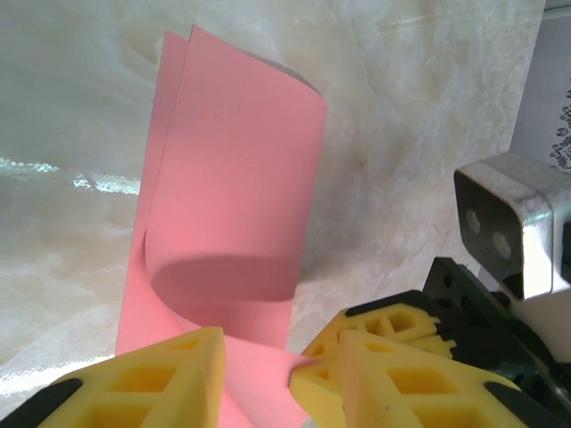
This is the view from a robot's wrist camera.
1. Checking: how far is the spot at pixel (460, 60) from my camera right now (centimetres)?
31.5 cm
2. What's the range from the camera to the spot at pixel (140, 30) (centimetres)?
11.9 cm
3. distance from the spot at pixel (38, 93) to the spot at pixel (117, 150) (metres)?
0.027 m
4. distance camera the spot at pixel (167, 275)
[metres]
0.146 m
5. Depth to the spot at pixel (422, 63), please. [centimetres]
26.5 cm
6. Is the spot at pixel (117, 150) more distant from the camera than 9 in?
nope
